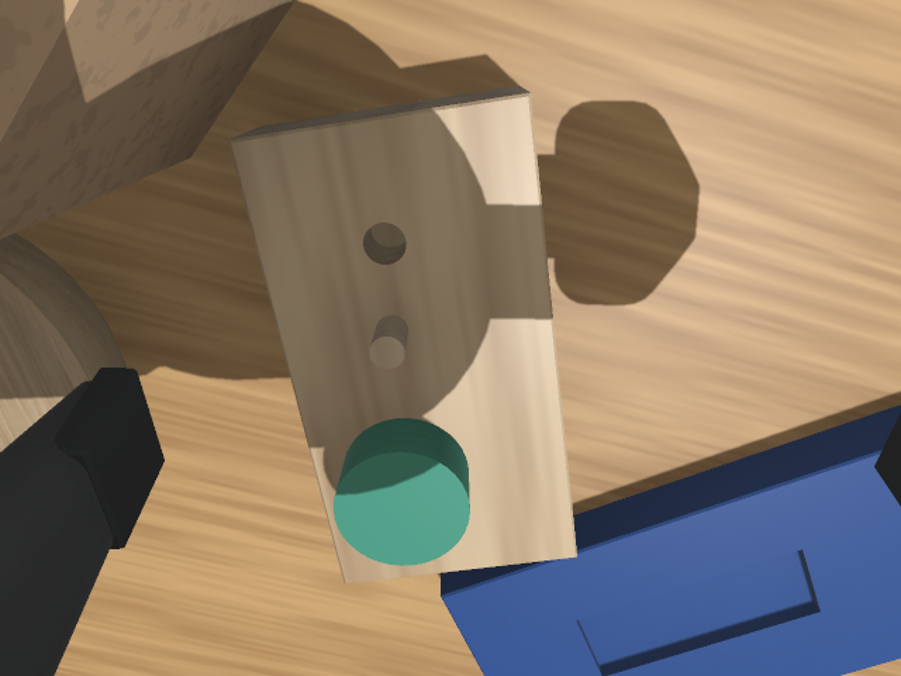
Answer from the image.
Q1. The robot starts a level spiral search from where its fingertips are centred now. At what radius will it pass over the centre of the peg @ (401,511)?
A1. approximately 0.039 metres

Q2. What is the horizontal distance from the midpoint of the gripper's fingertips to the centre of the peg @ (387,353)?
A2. approximately 0.021 metres

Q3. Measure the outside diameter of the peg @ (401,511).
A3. approximately 0.025 metres

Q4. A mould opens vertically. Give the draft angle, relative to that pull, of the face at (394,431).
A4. approximately 0°

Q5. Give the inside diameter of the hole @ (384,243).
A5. approximately 0.008 metres

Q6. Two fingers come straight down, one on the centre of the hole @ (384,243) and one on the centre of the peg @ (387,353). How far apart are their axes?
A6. approximately 0.017 metres

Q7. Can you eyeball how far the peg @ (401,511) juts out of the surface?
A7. approximately 0.012 metres

